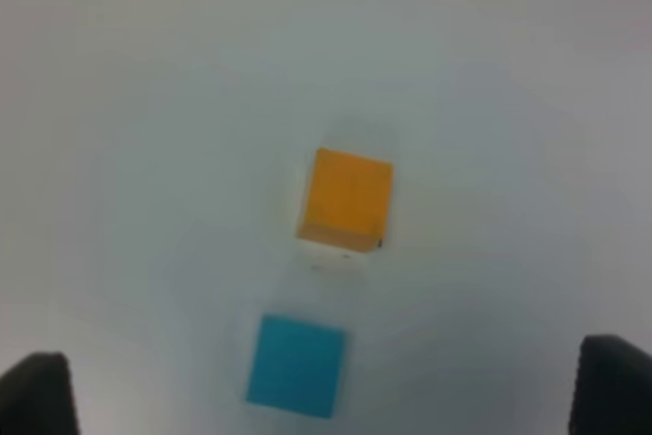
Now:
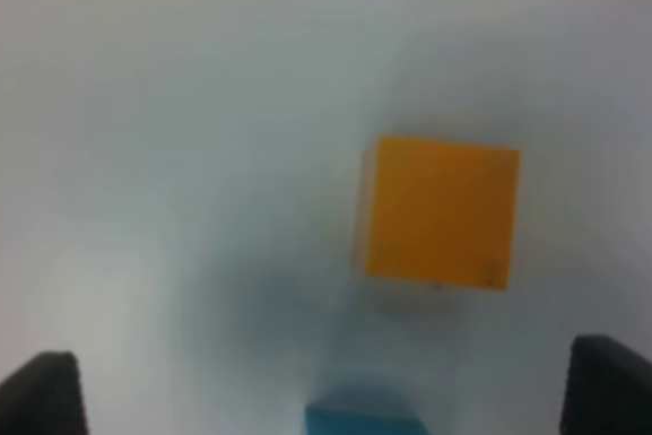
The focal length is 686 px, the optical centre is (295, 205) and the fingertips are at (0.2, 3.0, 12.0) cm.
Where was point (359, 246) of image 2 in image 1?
[301, 216]
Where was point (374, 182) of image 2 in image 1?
[314, 171]
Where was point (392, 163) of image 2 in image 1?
[324, 162]
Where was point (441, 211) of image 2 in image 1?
[349, 191]
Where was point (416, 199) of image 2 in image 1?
[336, 182]
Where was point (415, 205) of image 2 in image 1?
[335, 185]
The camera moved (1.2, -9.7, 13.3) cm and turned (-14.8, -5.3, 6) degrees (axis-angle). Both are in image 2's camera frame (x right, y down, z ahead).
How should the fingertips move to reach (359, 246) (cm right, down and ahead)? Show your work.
In image 1: (301, 216)
Lens distortion: small
Corrected for the turn = (301, 216) rotated by (14.8, 5.3, -6) degrees = (358, 31)
Disparity in y = 31 − 246 = -215 px
Pixels from centre = 31 − 205 = -174 px
Depth = (focal length × move down − pixels from centre × move ahead) / disparity = (686 × (-9.7) − (-174) × 13.3) / (-215) = (-6654.2 − (-2314.2)) / (-215) = -4340 / (-215) = 20.2 cm
Right of the camera = (x − centre x) × depth / focal length = (359 − 295) × 20.2 / 686 = 1.9 cm
Down from the camera = (y − centre y) × depth / focal length = (246 − 205) × 20.2 / 686 = 1.2 cm
Offset = (right, down, depth) − fingertips = (1.9, 1.2, 20.2) − (0.2, 3.0, 12.0) = (1.7, -1.8, 8.2) cm
Is that point where the fingertips would close? no
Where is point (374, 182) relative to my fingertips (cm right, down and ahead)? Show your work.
In image 1: (314, 171)
Lens distortion: small
Corrected for the turn = (314, 171) rotated by (14.8, 5.3, -6) degrees = (367, -19)
Disparity in y = -19 − 182 = -201 px
Pixels from centre = -19 − 205 = -224 px
Depth = (focal length × move down − pixels from centre × move ahead) / disparity = (686 × (-9.7) − (-224) × 13.3) / (-201) = (-6654.2 − (-2979.2)) / (-201) = -3675 / (-201) = 18.3 cm
Right of the camera = (x − centre x) × depth / focal length = (374 − 295) × 18.3 / 686 = 2.1 cm
Down from the camera = (y − centre y) × depth / focal length = (182 − 205) × 18.3 / 686 = -0.6 cm
Offset = (right, down, depth) − fingertips = (2.1, -0.6, 18.3) − (0.2, 3.0, 12.0) = (1.9, -3.6, 6.3) cm
Is that point where the fingertips would close? no
